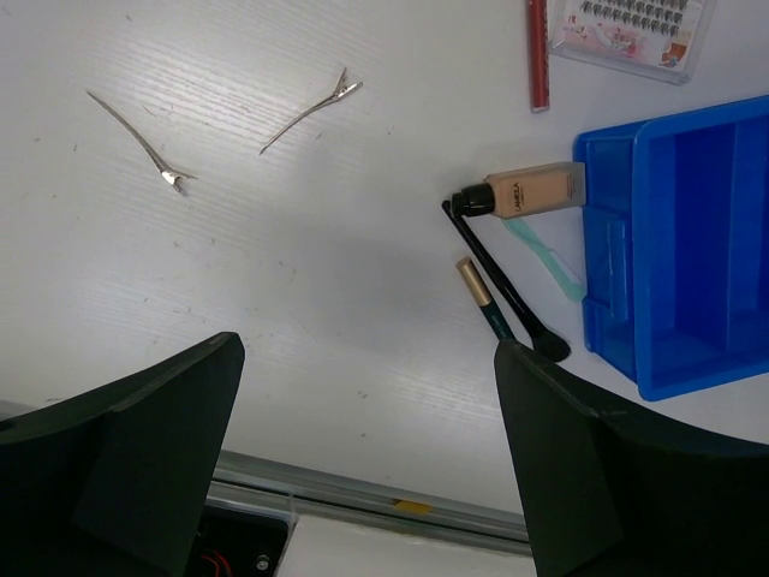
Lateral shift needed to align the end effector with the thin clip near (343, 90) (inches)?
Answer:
1.0 in to the left
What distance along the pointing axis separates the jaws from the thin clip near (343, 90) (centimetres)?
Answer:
23.8 cm
